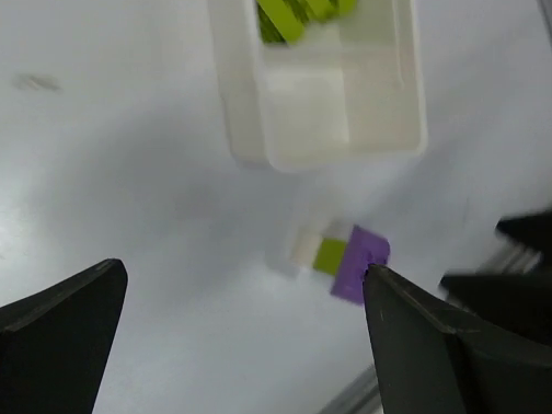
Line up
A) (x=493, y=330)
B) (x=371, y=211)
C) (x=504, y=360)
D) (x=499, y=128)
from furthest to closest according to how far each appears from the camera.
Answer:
(x=499, y=128) > (x=371, y=211) > (x=493, y=330) > (x=504, y=360)

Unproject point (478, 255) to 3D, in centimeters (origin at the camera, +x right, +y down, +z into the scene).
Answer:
(23.8, 5.8, 51.5)

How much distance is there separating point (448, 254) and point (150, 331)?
1.101ft

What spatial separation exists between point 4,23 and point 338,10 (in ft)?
0.849

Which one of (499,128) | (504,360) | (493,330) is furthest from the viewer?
(499,128)

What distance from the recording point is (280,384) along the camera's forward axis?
403 mm

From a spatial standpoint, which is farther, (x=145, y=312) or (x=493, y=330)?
(x=145, y=312)

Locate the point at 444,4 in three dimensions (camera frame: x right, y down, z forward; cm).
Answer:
(18.0, -21.7, 47.5)

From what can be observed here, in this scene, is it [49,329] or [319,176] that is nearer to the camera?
[49,329]

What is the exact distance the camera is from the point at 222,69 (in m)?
0.352

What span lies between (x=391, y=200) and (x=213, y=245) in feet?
0.648

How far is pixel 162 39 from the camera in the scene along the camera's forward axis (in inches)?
13.57

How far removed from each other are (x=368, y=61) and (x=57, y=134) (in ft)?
0.861

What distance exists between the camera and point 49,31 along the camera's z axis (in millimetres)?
309

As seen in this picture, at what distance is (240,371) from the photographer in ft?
1.261

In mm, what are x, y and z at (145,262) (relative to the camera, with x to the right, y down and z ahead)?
(-107, 45, 344)

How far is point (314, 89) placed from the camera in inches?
15.91

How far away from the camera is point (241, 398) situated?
1.266 ft

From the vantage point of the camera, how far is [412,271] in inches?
18.49

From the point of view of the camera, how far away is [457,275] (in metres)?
0.255

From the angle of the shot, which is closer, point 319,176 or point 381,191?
point 319,176

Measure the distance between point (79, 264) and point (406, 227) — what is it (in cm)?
32.4

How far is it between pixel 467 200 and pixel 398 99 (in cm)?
20.4
